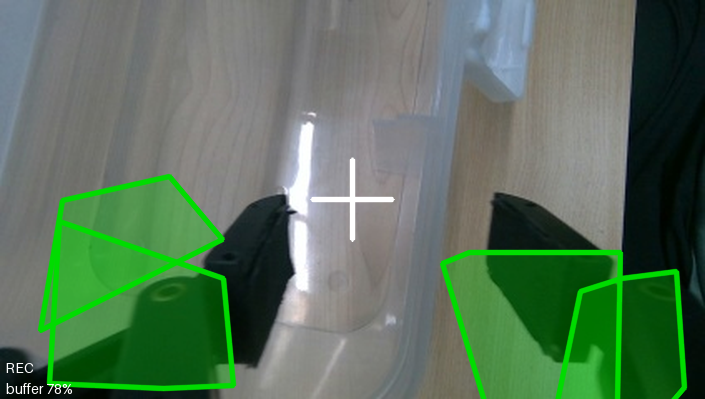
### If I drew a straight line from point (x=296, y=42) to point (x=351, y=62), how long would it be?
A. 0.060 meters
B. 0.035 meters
B

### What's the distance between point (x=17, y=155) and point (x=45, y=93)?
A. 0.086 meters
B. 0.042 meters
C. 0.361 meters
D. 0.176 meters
B

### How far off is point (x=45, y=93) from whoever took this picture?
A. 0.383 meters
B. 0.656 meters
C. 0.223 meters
C

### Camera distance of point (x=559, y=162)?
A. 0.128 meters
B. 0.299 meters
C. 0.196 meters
C

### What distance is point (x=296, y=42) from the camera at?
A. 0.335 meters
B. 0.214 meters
B

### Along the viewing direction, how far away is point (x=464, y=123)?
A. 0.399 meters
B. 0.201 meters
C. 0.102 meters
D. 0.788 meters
B

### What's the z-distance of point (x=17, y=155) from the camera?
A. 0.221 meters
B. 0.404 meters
A

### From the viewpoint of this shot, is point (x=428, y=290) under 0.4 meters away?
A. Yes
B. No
A

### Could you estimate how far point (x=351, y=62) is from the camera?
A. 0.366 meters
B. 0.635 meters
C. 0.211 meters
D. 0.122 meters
C

